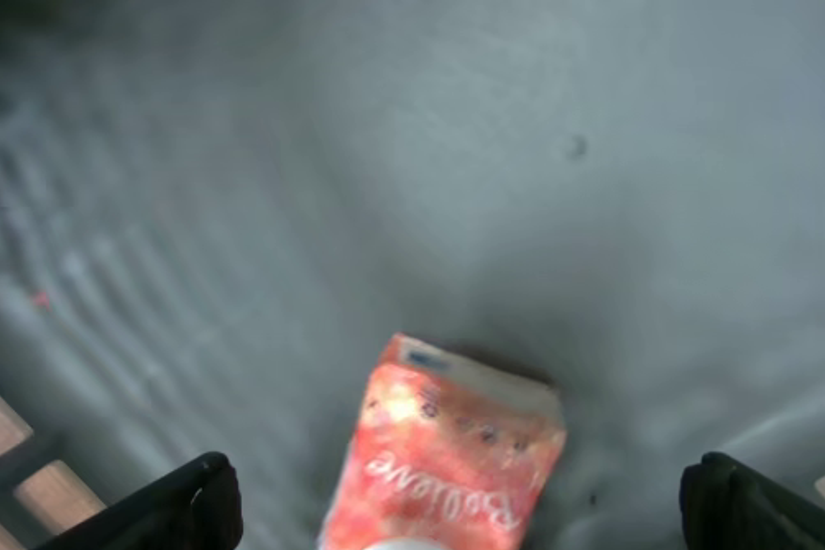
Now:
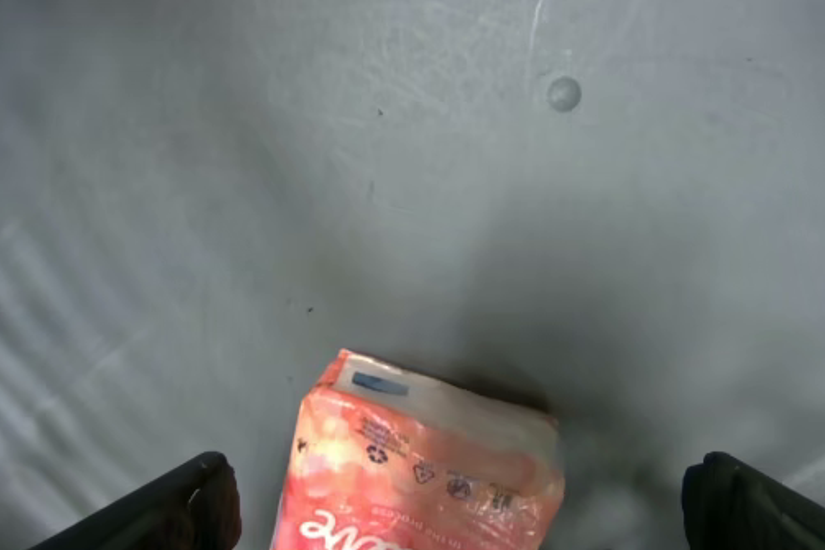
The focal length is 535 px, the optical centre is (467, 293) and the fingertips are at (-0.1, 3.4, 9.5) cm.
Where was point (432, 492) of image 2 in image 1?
[469, 439]
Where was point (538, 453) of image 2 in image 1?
[546, 413]
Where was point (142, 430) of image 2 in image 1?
[230, 393]
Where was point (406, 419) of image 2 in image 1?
[452, 386]
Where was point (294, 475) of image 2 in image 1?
[364, 426]
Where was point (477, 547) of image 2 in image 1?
[500, 480]
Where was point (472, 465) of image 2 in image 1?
[499, 420]
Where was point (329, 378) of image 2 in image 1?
[391, 355]
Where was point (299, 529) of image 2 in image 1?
[367, 466]
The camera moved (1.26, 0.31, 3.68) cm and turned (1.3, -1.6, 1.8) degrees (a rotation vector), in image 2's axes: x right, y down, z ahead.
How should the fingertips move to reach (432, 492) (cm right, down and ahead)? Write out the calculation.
Same point in image 1: (469, 439)
Lens distortion: small
Without the rotation = (469, 439) rotated by (-1.3, 1.6, -1.8) degrees = (489, 452)
Shift in x = 489 - 432 = 57 px
Pixels from centre = 489 - 467 = 22 px
Depth = (focal length · move right - pixels from centre · move ahead) / shift = (535 · 1.26 - 22 · 3.68) / 57 = (674.1 - 80.96) / 57 = 593.14 / 57 = 10.4 cm
Right of the camera = (x - centre x) · depth / focal length = (432 - 467) · 10.4 / 535 = -0.7 cm
Down from the camera = (y - centre y) · depth / focal length = (492 - 293) · 10.4 / 535 = 3.9 cm
Offset = (right, down, depth) - fingertips = (-0.7, 3.9, 10.4) - (-0.1, 3.4, 9.5) = (-0.6, 0.5, 0.9) cm
Between the fingers? maybe
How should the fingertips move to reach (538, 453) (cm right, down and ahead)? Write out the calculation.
Same point in image 1: (546, 413)
Lens distortion: small
Without the rotation = (546, 413) rotated by (-1.3, 1.6, -1.8) degrees = (566, 424)
Shift in y = 424 - 453 = -29 px
Pixels from centre = 424 - 293 = 131 px
Depth = (focal length · move down - pixels from centre · move ahead) / shift = (535 · 0.31 - 131 · 3.68) / (-29) = (165.85 - 482.08) / (-29) = -316.23 / (-29) = 10.9 cm
Right of the camera = (x - centre x) · depth / focal length = (538 - 467) · 10.9 / 535 = 1.4 cm
Down from the camera = (y - centre y) · depth / focal length = (453 - 293) · 10.9 / 535 = 3.3 cm
Offset = (right, down, depth) - fingertips = (1.4, 3.3, 10.9) - (-0.1, 3.4, 9.5) = (1.5, -0.1, 1.4) cm
Between the fingers? maybe
